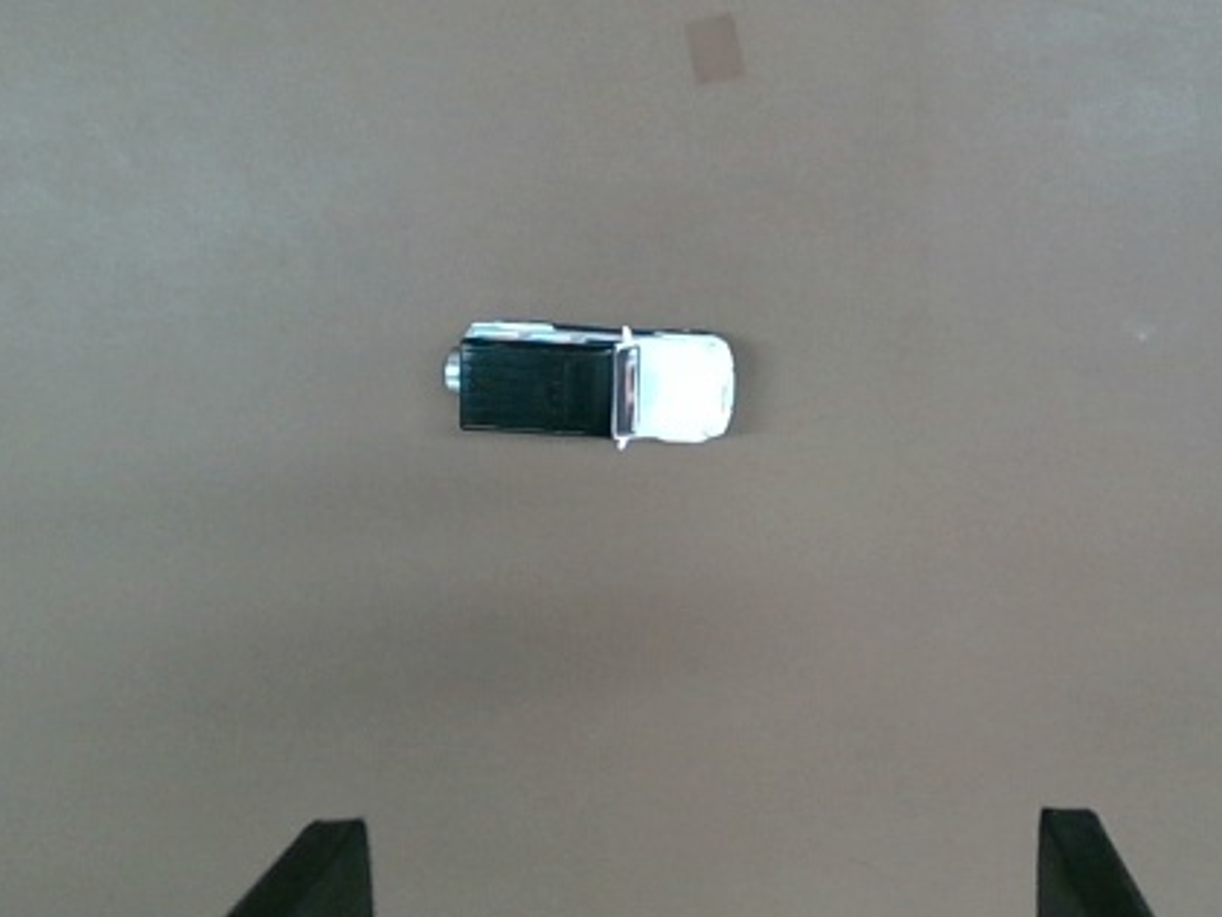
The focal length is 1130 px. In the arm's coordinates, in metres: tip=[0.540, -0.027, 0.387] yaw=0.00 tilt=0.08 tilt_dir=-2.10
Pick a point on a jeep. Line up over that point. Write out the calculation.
Jeep: pixel (600, 385)
Spot straight below the gripper: (796, 407)
Error right in the picture ≈ -0.087 m
Error up in the picture ≈ 0.018 m
Picture right, in the arm's axes = (cos(yaw), sin(yaw)) = (cos(0.00), sin(0.00)) = (1.000, 0.000)
Picture up, in the arm's axes = (-sin(yaw), cos(yaw)) = (0.000, 1.000)
Move = error right · picture right + error up · picture up = -0.087 · (1.000, 0.000) + 0.018 · (0.000, 1.000) = (-0.087, 0.018) m
Target = tip + move = (0.540, -0.027) + (-0.087, 0.018) = (0.453, -0.009) m
Length of the move = √((-0.087)² + 0.018²) = 0.089 m
Already lined up (within 0.02 m)? 0.089 ≥ 0.02, so no
